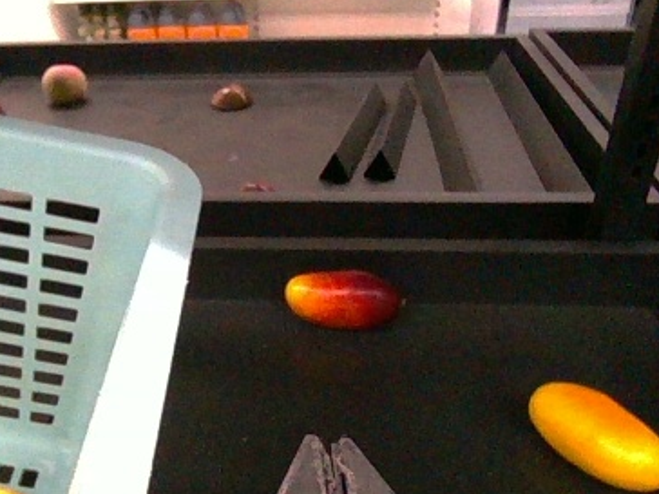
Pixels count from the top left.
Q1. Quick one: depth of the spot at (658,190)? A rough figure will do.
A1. Approximately 38 inches

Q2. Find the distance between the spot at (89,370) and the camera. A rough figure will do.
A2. Approximately 15 inches

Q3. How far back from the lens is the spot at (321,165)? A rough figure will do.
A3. Approximately 45 inches

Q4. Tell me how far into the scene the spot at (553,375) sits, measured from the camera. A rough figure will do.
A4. Approximately 29 inches

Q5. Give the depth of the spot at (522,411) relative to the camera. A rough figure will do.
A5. Approximately 27 inches

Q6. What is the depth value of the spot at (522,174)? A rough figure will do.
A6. Approximately 44 inches

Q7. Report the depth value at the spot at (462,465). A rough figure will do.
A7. Approximately 24 inches

